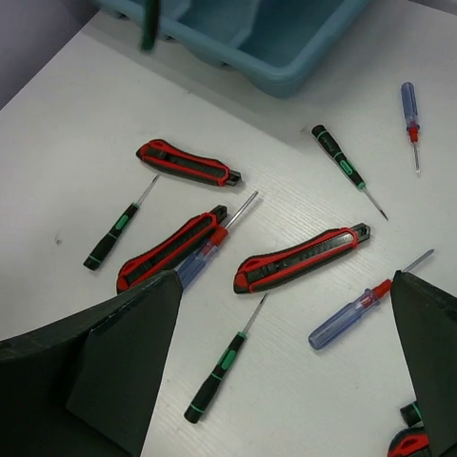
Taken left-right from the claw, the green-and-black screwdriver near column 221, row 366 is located 2.5 in left.
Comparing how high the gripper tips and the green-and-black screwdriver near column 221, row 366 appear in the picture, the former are higher.
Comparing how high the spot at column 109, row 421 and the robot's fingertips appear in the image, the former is lower.
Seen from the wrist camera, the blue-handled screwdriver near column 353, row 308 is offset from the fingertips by 2.7 in right.
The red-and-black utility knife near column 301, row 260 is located 10.0 in from the end effector's fingertips.
